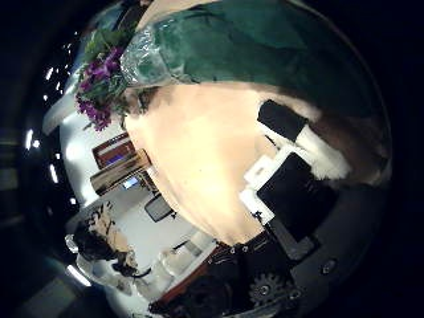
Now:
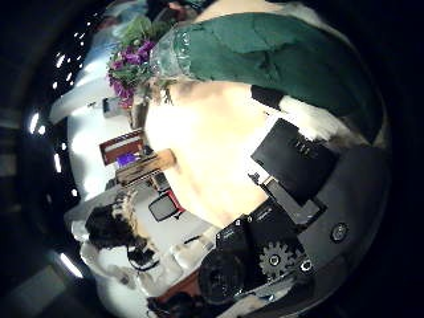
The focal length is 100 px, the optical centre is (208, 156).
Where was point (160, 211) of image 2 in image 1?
[157, 211]
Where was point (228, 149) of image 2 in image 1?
[184, 145]
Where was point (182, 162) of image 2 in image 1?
[156, 163]
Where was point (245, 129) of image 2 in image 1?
[196, 111]
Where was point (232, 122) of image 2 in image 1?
[179, 105]
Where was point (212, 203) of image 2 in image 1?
[191, 209]
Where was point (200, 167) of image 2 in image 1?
[168, 169]
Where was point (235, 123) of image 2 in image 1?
[182, 106]
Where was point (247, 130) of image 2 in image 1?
[198, 113]
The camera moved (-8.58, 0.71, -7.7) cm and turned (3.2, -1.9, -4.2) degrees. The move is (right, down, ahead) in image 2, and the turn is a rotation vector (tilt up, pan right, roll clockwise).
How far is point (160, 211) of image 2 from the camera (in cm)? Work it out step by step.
In image 1: (157, 211)
Lens distortion: too large to triangulate
Estimated depth ≈ 170.1 cm
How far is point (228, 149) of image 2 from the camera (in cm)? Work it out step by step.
In image 1: (184, 145)
Lens distortion: small
Corrected for the turn = (184, 145) rotated by (-3.2, 1.9, 4.2) degrees = (188, 149)
Shift in x = 188 - 228 = -40 px
Pixels from centre = 188 - 208 = -20 px
Depth = (focal length × move right - pixels from centre × move ahead) / shift = (100 × (-8.58) - (-20) × (-7.7)) / (-40) = (-858 - 154) / (-40) = -1012 / (-40) = 25.3 cm
